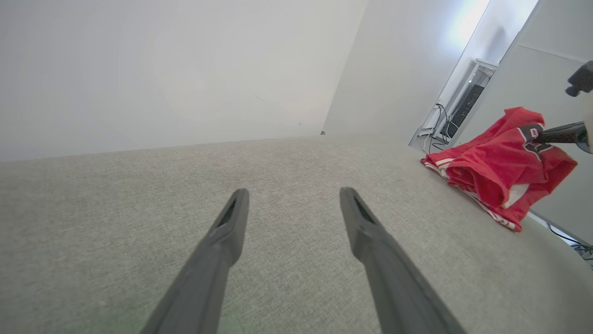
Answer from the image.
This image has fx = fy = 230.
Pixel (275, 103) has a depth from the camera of 53.8 cm.
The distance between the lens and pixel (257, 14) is 41.0 cm.
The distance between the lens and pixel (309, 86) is 58.6 cm.
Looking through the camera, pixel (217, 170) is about 24.4 cm away.
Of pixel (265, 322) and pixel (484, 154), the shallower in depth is pixel (265, 322).
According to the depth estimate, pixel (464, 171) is 34.5 cm from the camera.
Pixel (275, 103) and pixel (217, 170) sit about 32.9 cm from each other.
